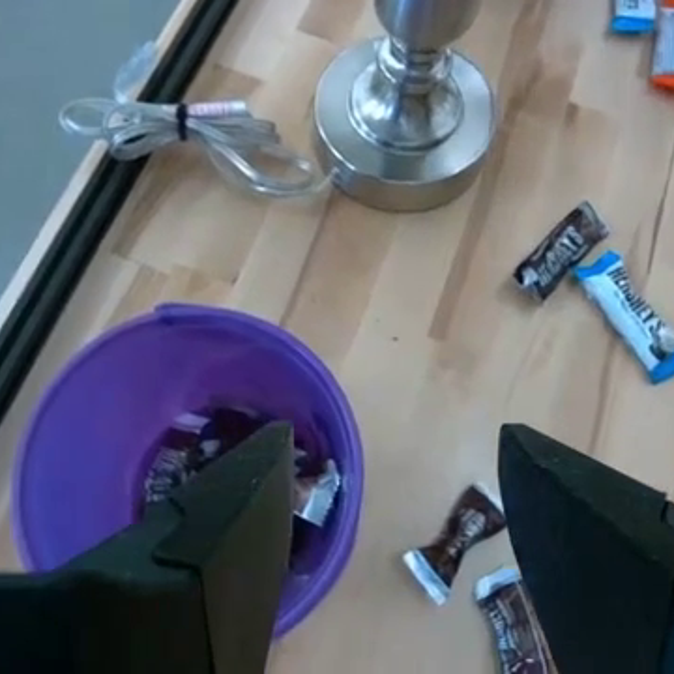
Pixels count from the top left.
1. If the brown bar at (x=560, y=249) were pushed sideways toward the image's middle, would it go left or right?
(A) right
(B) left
B
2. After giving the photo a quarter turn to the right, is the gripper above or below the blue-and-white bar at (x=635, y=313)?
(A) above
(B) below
A
